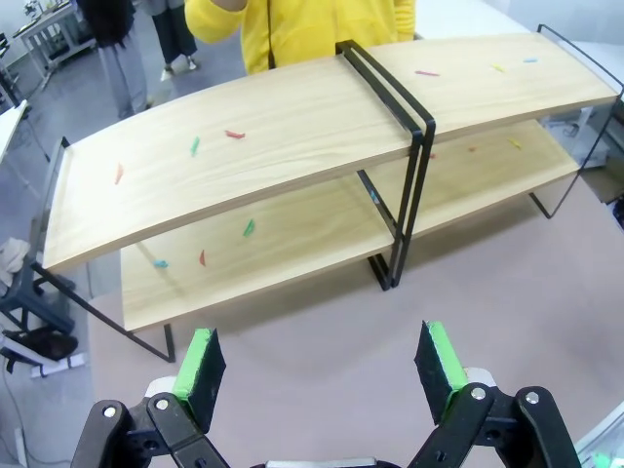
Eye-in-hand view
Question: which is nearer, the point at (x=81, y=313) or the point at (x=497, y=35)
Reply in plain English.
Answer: Between the point at (x=81, y=313) and the point at (x=497, y=35), the one that comes first in depth is the point at (x=497, y=35).

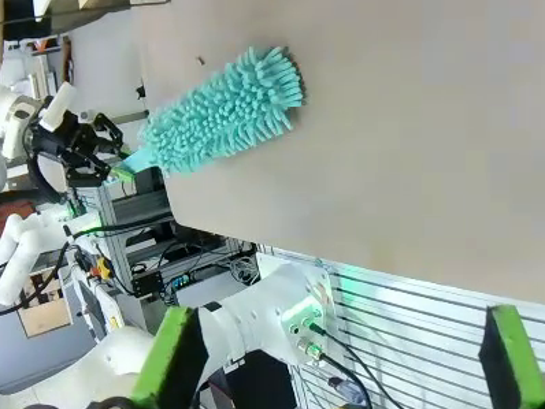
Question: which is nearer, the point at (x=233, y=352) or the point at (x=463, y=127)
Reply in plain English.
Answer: Between the point at (x=233, y=352) and the point at (x=463, y=127), the one that comes first in depth is the point at (x=463, y=127).

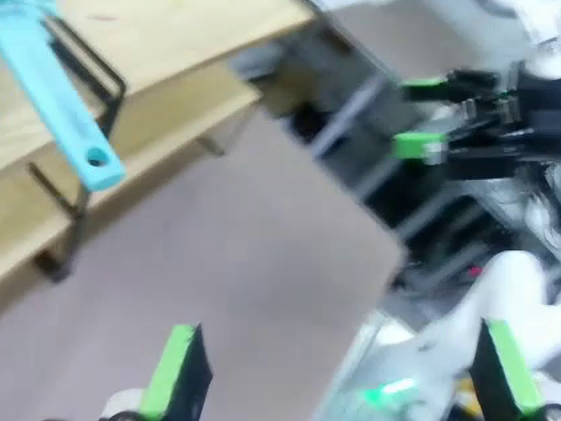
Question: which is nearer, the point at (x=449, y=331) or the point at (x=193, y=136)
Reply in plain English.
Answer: Between the point at (x=449, y=331) and the point at (x=193, y=136), the one that comes first in depth is the point at (x=193, y=136).

